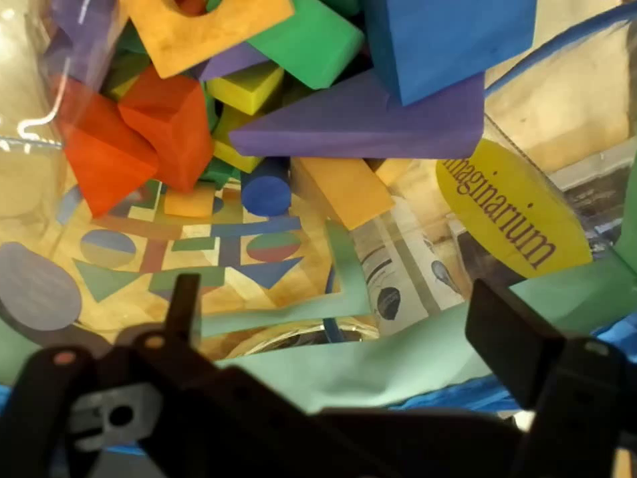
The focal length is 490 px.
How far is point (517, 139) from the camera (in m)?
0.464
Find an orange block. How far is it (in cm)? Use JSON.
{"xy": [213, 23], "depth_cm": 23.9}
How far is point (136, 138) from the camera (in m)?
0.304
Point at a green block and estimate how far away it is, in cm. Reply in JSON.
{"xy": [317, 43], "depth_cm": 25.1}
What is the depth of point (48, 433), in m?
0.084
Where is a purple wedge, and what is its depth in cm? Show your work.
Pixel: (367, 124)
Opposite edges: (272, 111), (482, 116)
Size in pixels = √((482 − 272)² + (116 − 111)²) = 210 px
Physical size ≈ 12.1 cm
Depth = focal length × physical size / size in pixels = 490 × 12.1 / 210 = 28.2 cm
